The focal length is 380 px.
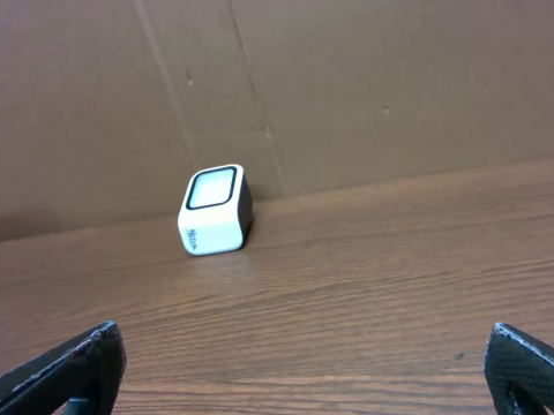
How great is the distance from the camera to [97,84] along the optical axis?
2.142 ft

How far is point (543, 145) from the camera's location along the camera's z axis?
53.7 centimetres

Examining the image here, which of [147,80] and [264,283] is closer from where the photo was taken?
[264,283]

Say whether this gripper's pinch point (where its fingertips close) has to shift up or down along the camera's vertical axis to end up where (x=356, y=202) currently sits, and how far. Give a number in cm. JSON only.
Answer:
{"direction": "up", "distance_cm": 4.2}

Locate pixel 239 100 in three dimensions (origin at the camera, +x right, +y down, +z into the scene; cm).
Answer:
(-5.9, -17.3, 61.1)

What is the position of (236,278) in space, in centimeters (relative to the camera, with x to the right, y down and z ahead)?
(-5.0, 8.8, 47.2)

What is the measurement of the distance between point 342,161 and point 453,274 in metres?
0.296

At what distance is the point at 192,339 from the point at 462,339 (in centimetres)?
25.9

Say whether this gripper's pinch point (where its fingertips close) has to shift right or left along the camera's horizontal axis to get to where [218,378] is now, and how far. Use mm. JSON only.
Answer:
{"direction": "left", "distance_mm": 57}

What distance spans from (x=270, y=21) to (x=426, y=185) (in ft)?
1.107

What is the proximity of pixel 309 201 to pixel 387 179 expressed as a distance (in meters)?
0.134

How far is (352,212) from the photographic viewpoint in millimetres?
543

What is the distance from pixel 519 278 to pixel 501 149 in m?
0.290

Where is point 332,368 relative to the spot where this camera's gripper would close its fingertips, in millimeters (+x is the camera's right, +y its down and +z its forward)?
(41, 100, 216)

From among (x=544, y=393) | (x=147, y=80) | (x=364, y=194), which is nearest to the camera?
(x=544, y=393)

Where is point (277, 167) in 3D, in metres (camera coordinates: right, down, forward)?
(0.002, -0.069, 0.648)

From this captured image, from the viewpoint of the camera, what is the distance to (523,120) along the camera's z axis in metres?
0.528

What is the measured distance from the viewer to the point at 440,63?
0.521 m

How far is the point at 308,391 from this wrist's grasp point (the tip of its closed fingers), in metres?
0.232

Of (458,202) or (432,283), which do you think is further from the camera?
(458,202)

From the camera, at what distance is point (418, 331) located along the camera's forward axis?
31.8 centimetres

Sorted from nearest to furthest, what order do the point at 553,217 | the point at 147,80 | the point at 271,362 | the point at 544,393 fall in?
the point at 544,393
the point at 271,362
the point at 553,217
the point at 147,80

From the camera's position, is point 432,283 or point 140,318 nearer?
point 432,283

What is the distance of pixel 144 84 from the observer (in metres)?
0.633

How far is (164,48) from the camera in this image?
0.600 m

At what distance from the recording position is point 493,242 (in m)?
0.396

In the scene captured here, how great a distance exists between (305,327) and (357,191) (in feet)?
0.984
